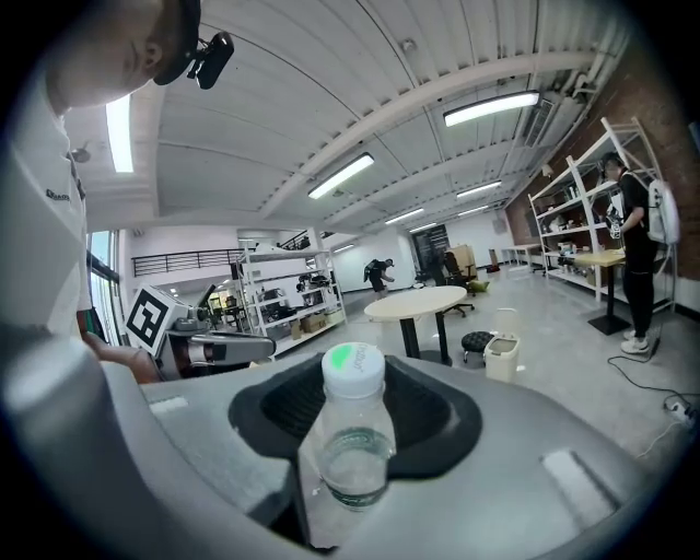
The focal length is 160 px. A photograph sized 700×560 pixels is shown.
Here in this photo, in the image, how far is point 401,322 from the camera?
1693mm

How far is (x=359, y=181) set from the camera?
9.510 ft

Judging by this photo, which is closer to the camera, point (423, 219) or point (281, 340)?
point (281, 340)

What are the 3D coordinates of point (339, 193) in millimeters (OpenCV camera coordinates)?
(-264, -1367, 2532)

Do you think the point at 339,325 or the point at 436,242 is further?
the point at 436,242

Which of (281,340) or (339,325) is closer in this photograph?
(281,340)

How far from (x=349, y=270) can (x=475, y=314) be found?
426.6cm

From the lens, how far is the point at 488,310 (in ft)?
7.499

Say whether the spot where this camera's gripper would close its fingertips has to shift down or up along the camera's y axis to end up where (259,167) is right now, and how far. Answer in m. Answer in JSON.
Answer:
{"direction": "up", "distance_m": 1.549}

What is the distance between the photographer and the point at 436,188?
12.432 feet

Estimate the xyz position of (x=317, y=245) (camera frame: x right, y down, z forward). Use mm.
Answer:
(-970, -799, 4130)

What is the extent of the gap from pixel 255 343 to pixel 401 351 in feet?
6.919

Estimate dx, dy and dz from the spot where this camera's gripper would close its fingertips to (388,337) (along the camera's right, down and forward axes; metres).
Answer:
(0.533, 0.914, 2.425)

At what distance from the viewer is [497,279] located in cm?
395.1

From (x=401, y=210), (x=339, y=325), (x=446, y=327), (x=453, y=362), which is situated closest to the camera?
(x=453, y=362)

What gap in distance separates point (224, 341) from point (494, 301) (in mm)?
3613

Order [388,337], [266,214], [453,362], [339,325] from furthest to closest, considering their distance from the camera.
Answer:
[339,325] → [266,214] → [388,337] → [453,362]

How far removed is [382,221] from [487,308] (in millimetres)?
3895

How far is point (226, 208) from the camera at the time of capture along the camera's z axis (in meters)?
2.463

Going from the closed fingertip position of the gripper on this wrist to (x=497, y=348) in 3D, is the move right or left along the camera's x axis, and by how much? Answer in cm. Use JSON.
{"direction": "right", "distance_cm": 100.5}

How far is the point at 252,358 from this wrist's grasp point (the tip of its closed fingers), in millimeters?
151

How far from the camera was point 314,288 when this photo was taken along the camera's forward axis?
3.487 metres

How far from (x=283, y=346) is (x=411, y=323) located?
2.240 m

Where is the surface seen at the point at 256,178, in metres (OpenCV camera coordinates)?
(-1.476, -1.458, 2.046)

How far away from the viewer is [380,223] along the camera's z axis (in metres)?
5.197

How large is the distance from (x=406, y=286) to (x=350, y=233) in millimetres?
2448

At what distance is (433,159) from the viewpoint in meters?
2.484
